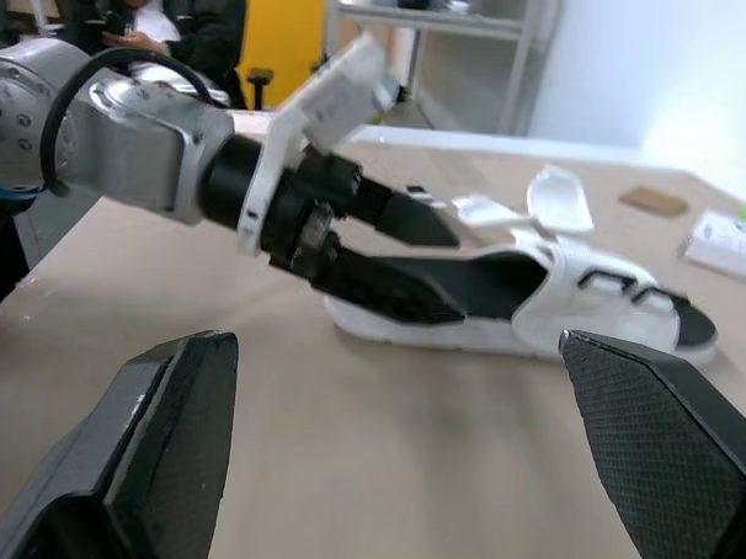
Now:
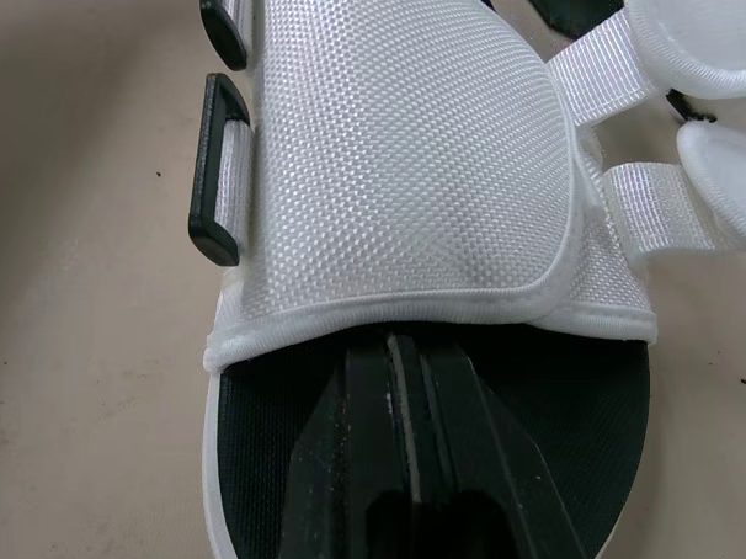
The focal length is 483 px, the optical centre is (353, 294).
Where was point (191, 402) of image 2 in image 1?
out of view
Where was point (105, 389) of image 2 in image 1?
out of view
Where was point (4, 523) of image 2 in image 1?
out of view
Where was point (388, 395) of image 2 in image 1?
on the gripper
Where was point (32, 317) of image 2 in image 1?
out of view
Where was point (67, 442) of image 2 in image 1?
out of view
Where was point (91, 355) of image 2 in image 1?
out of view
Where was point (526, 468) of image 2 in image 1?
on the gripper
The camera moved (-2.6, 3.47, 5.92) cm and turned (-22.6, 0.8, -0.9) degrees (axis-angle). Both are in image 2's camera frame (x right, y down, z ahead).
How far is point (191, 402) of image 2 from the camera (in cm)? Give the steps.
Match in image 1: out of view, so can't triangulate
Estimated depth ≈ 12.1 cm
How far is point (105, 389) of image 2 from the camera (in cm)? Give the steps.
Match in image 1: out of view, so can't triangulate
Estimated depth ≈ 12.0 cm
